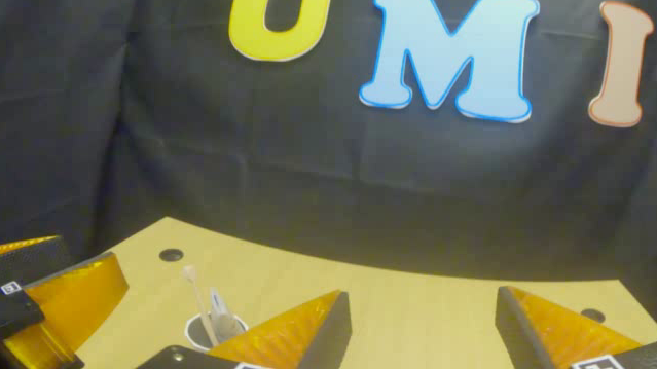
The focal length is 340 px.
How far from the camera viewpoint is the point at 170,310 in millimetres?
465

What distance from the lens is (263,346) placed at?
0.10 metres

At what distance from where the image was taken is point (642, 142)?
436mm

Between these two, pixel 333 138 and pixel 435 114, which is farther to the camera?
pixel 333 138

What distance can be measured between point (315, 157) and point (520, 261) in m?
0.53

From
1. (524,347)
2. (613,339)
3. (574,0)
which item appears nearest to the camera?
(613,339)

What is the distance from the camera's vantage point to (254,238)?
0.85 metres

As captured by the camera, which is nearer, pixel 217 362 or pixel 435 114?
pixel 217 362

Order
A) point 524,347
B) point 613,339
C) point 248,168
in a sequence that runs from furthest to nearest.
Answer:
point 248,168
point 524,347
point 613,339

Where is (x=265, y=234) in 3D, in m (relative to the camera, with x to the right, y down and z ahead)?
(-0.166, 0.146, 0.835)

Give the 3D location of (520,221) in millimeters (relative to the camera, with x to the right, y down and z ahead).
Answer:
(387, 95, 588)

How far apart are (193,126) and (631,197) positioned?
109.4 centimetres

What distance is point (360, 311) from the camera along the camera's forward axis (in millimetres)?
513

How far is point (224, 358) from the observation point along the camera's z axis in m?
0.09

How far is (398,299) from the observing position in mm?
544

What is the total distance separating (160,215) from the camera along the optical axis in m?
0.99

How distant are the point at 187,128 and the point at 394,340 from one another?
30.49 inches

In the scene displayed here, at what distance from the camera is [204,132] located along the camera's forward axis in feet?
2.75

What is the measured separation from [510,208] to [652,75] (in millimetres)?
463

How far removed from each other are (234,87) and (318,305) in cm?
75.4

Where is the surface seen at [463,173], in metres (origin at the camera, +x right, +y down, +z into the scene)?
(0.265, -0.023, 0.612)

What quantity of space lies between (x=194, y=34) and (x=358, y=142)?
0.60 meters

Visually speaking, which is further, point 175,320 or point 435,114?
point 435,114
